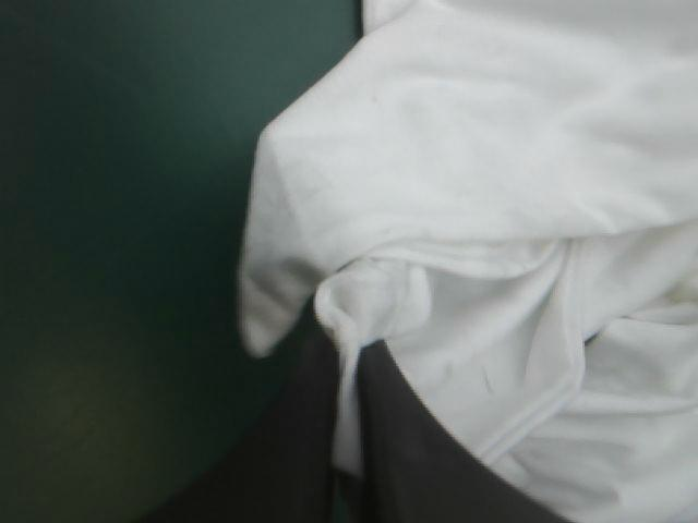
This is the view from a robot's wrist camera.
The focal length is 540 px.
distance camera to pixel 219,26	8.0 in
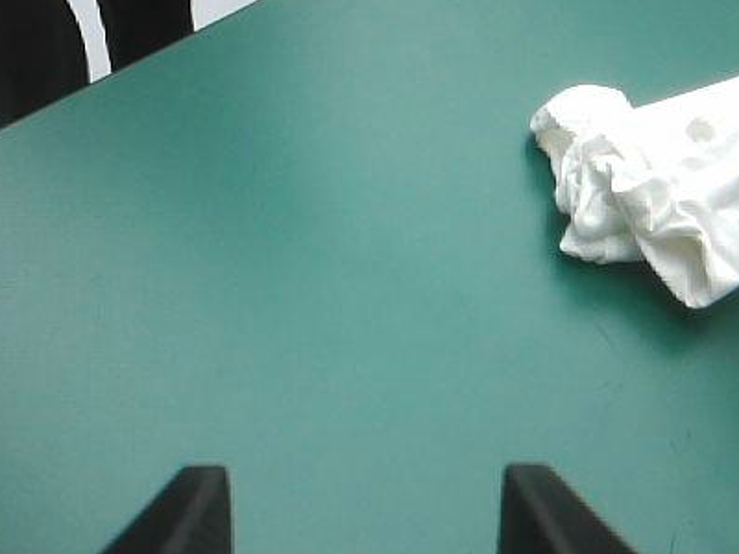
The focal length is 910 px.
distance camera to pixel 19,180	25.5 in
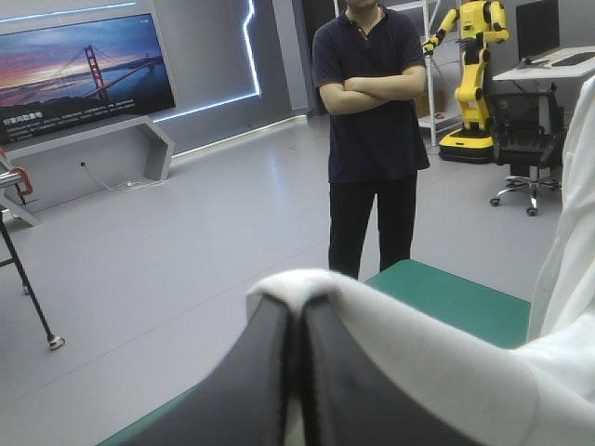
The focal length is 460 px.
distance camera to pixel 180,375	87.0 in
